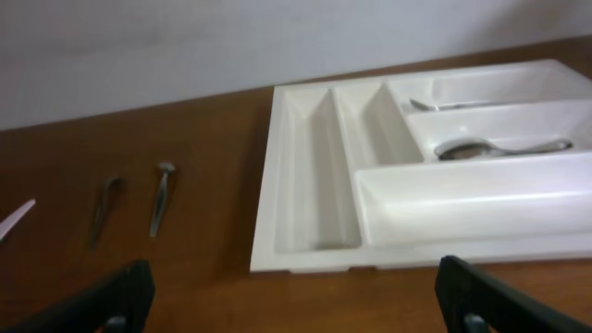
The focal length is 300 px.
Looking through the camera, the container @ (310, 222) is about 32 cm away.
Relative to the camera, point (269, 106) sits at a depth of 53 cm.
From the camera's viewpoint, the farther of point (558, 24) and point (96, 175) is point (558, 24).
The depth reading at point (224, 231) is 33 cm.
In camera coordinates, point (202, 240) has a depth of 32 cm.
